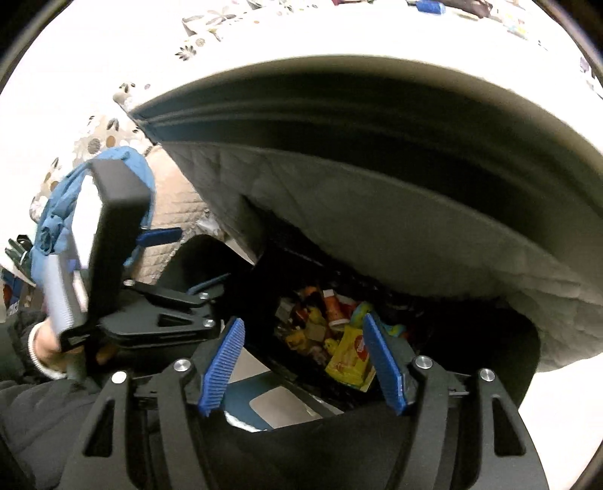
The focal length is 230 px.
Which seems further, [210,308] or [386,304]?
[386,304]

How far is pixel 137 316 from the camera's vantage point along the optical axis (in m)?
0.109

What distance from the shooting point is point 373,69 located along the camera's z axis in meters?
0.062

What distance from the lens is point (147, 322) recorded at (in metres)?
0.110

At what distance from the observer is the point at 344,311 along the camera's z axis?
1.424ft

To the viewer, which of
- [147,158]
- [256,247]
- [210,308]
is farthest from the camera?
[147,158]

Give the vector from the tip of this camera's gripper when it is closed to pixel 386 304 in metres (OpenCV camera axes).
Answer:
(0.145, 0.037, 0.264)

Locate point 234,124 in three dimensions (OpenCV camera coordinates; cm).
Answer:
(-5.2, -10.2, 14.3)

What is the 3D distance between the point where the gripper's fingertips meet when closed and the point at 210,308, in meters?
0.071

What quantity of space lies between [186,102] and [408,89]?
0.166 metres

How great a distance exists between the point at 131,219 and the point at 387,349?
0.416 ft

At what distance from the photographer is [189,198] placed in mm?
705

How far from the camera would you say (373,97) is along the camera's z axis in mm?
76

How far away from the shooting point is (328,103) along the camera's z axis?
3.58 inches

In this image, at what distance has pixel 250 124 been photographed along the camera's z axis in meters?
0.136

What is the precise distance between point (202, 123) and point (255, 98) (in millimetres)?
80

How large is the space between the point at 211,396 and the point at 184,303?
0.091m

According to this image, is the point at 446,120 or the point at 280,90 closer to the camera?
the point at 446,120

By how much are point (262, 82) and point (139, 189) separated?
0.269 feet

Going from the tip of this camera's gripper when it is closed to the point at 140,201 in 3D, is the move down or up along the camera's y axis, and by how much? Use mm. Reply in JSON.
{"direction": "up", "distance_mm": 65}

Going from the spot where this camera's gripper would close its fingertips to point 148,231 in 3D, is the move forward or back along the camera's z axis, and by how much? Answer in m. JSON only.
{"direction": "forward", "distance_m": 0.055}

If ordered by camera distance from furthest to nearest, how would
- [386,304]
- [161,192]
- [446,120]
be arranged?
[161,192] > [386,304] > [446,120]

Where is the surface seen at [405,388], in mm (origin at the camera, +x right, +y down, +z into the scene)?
(34, 43, 66)

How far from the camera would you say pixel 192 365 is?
0.236 feet

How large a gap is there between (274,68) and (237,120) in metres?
0.065

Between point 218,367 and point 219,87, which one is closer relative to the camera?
point 218,367

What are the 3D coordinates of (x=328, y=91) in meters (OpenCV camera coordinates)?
(0.011, -0.078, 0.083)
